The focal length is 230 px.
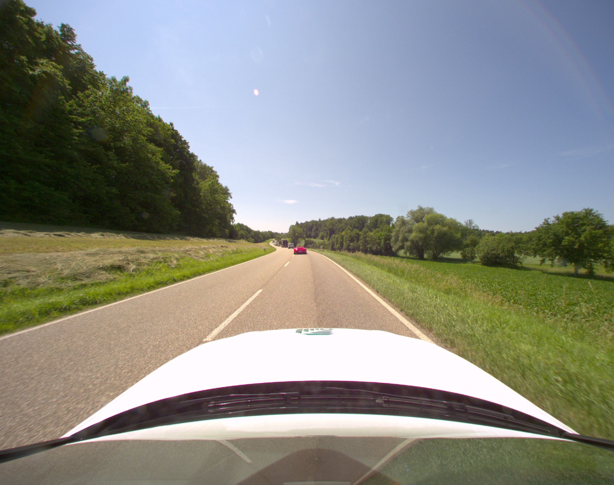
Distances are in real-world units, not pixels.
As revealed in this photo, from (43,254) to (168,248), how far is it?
775cm

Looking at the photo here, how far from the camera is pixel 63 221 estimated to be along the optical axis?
63.9ft

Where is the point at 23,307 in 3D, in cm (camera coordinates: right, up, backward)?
(-622, -143, -497)

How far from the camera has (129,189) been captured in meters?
26.7

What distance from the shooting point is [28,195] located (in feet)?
53.2

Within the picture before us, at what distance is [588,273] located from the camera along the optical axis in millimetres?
54093

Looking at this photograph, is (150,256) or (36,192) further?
(36,192)

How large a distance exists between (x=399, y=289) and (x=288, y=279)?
4654 millimetres

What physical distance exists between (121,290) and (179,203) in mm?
38704

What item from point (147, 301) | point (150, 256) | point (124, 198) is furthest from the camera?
point (124, 198)

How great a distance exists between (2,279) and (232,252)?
20678 mm

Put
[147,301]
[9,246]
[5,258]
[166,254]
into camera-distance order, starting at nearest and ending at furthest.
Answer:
[147,301] → [5,258] → [9,246] → [166,254]

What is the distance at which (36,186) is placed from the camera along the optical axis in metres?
16.6

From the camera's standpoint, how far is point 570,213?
178 ft

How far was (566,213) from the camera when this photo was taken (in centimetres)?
5731

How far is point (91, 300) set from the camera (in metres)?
6.25

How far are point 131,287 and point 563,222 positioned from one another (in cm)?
8493

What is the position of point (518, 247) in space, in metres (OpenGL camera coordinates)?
(61.69, -1.84, -68.40)

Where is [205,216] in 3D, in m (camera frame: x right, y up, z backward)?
(-21.91, 5.04, -47.51)

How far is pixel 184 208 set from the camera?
42.5m

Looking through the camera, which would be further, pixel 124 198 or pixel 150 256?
pixel 124 198

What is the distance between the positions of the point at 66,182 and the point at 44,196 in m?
3.52

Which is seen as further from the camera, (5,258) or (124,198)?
(124,198)
